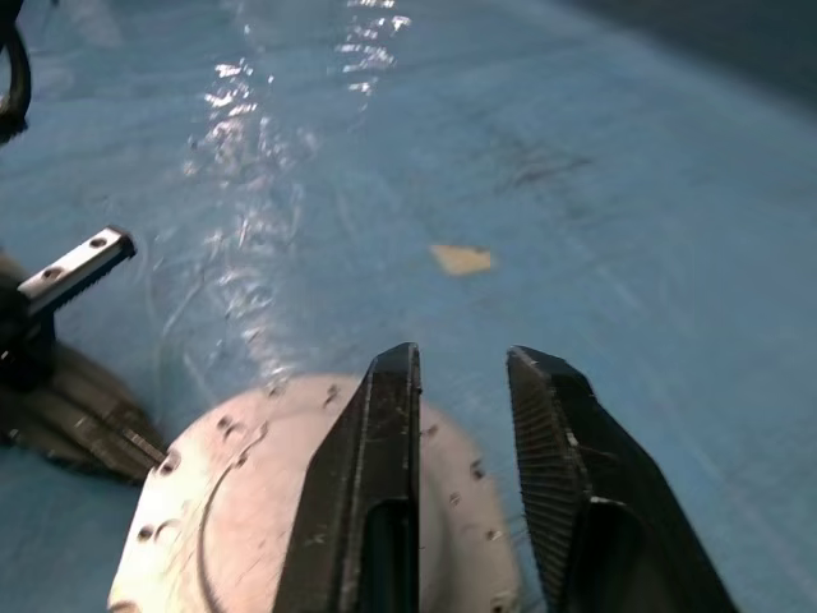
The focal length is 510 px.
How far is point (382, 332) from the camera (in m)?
0.220
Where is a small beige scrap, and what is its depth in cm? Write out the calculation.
Location: (461, 261)
Edge pixels: (438, 260), (490, 260)
Span in pixels = 490 - 438 = 52 px
Real span ≈ 2.5 cm
Depth = focal length * real span / span in pixels = 510 * 2.5 / 52 = 24.5 cm
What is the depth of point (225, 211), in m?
0.286
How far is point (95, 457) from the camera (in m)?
0.171
